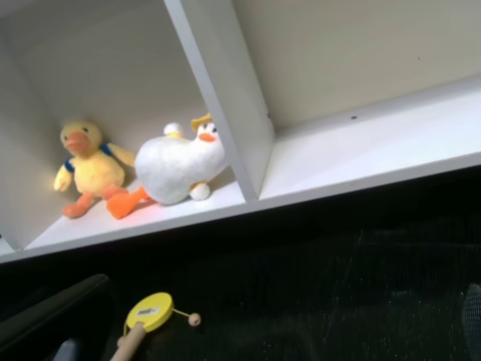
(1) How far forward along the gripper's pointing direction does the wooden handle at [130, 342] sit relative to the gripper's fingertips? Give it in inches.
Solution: 5.0 in
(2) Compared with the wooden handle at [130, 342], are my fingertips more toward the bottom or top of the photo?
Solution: Top
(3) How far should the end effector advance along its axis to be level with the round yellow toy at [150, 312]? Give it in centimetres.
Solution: 16.7 cm
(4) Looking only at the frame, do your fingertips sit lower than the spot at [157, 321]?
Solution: No
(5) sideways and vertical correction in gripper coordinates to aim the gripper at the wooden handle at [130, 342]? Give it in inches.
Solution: 5.4 in to the left / 8.2 in down
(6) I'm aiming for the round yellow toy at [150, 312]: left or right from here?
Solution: Left
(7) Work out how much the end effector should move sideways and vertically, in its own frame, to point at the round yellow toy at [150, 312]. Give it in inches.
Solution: 5.2 in to the left / 8.4 in down
